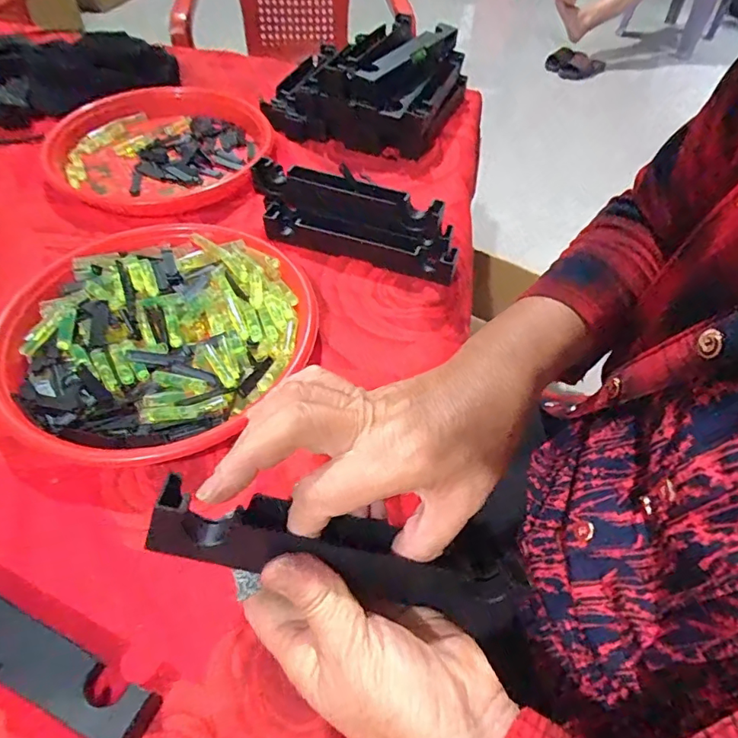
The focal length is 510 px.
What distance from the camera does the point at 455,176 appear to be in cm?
61.9

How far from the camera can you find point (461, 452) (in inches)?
9.40

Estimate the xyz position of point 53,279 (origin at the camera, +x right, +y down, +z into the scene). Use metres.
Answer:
(-0.275, -0.078, 0.443)

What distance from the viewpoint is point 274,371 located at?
0.399 meters

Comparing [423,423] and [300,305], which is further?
[300,305]

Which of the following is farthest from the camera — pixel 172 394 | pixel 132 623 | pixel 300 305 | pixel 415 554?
pixel 300 305

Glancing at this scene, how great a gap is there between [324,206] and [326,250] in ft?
0.143

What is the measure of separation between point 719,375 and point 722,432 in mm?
24

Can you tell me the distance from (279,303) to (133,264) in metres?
0.138

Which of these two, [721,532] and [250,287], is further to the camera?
[250,287]

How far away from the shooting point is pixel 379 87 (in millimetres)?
605

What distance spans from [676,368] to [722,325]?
0.029m

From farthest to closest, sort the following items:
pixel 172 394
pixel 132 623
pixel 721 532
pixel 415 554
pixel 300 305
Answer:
pixel 300 305
pixel 172 394
pixel 132 623
pixel 415 554
pixel 721 532

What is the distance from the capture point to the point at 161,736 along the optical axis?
27.5 centimetres

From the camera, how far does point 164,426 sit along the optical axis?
0.369 m

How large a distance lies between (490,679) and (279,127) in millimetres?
612

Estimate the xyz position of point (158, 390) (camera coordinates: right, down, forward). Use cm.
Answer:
(-16.2, 1.6, 39.0)

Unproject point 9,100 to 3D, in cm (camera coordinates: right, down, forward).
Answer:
(-43.2, -32.2, 60.9)

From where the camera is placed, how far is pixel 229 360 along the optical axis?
406mm

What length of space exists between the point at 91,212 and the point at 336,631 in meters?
0.501

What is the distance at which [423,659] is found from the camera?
22.0cm

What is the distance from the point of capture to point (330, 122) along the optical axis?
62.3 cm

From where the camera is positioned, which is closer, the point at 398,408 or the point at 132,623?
the point at 398,408
